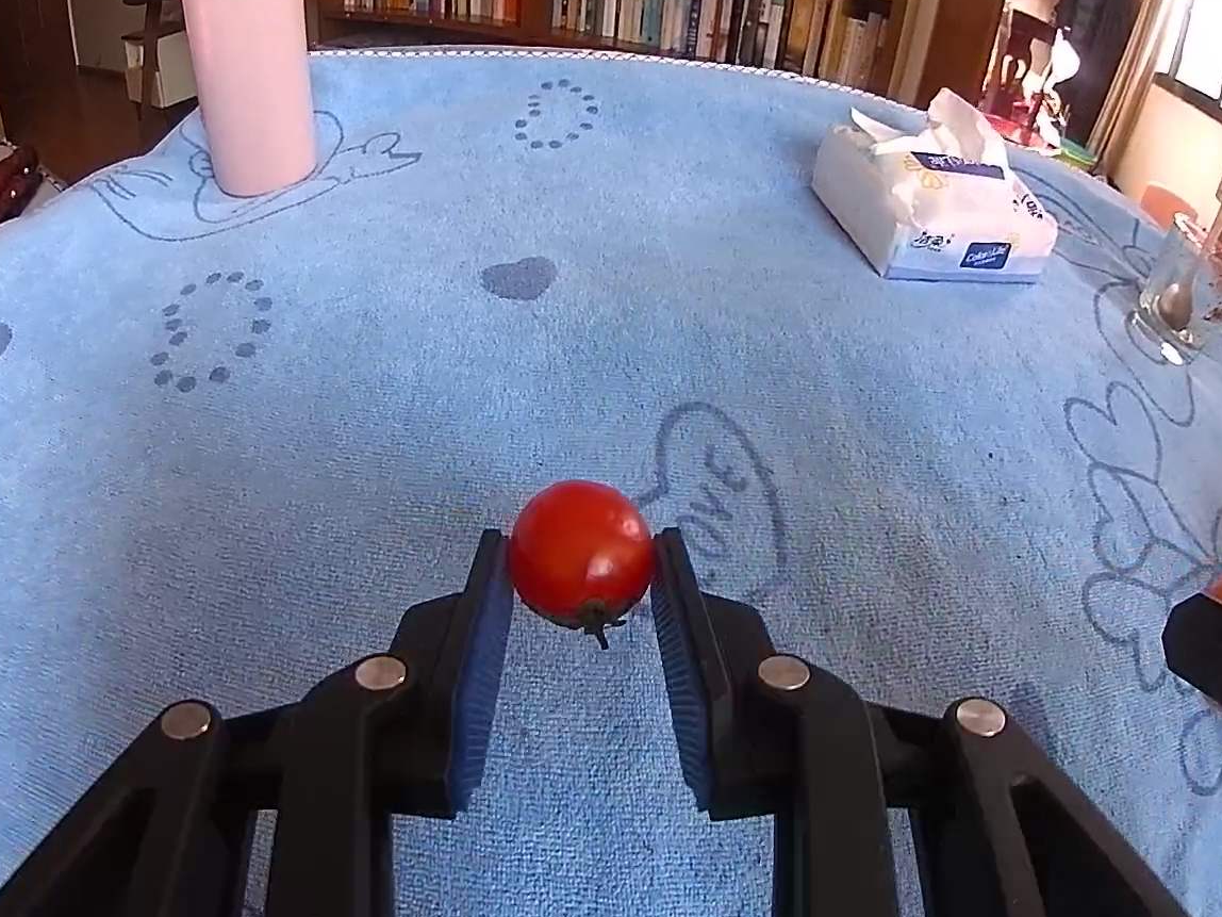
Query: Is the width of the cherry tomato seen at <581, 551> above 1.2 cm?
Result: Yes.
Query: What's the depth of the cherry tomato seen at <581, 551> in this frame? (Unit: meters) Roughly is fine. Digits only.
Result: 0.11
